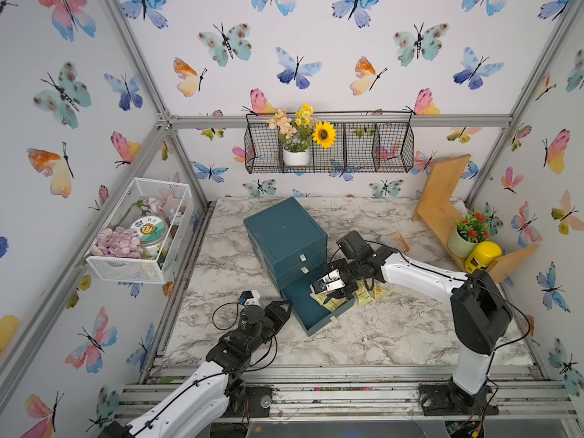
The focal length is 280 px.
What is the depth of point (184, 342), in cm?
85.7
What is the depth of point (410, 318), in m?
0.907
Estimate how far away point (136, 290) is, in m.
0.844
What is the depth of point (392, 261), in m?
0.627
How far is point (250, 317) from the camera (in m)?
0.644
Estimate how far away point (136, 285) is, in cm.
84.6
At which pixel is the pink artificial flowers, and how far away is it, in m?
(120, 241), 0.606 m
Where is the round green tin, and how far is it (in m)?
(151, 230), 0.666 m
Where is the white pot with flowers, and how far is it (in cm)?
(300, 139), 92.7 cm
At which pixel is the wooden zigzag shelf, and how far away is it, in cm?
(437, 215), 109.6 cm
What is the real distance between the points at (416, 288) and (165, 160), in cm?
93.5
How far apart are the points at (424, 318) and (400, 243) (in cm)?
30.1
